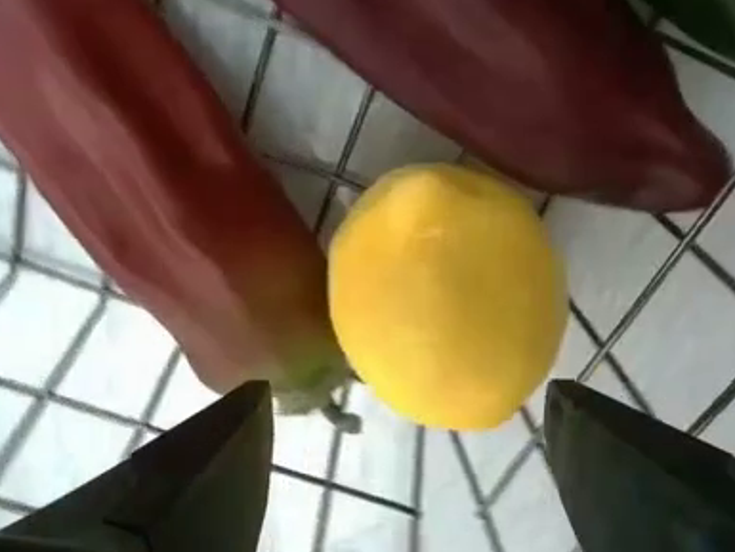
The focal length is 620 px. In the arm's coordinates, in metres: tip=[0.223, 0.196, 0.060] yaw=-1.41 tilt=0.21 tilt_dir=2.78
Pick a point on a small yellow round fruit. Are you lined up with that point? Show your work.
Small yellow round fruit: at (445, 266)
Where the gripper would land: (411, 347)
Offset right in the picture: about 0.006 m
Offset up in the picture: about 0.016 m
Picture right, in the arm's axes = (cos(yaw), sin(yaw)) = (cos(-1.41), sin(-1.41)) = (0.160, -0.987)
Picture up, in the arm's axes = (-sin(yaw), cos(yaw)) = (0.987, 0.160)
Move = offset right * picture right + offset up * picture up = 0.006 * (0.160, -0.987) + 0.016 * (0.987, 0.160) = (0.017, -0.003) m
New position = tip + move = (0.223, 0.196) + (0.017, -0.003) = (0.240, 0.193) m
Distance to move = sqrt(0.017^2 + (-0.003)^2) = 0.017 m
Lined up (within 0.02 m)? 0.017 < 0.02, so yes
